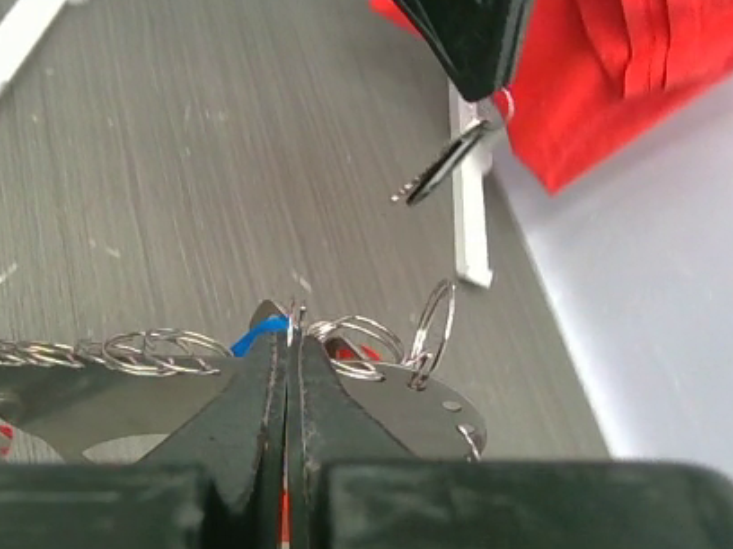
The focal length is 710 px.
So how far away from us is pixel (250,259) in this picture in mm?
Around 616 mm
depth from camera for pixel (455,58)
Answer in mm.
Around 250 mm
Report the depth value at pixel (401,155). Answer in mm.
Around 807 mm
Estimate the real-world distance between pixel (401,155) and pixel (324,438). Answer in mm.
Around 737 mm
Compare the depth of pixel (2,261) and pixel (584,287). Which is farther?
Pixel (584,287)
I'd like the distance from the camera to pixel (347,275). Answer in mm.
Around 672 mm
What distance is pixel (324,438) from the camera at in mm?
Around 88 mm
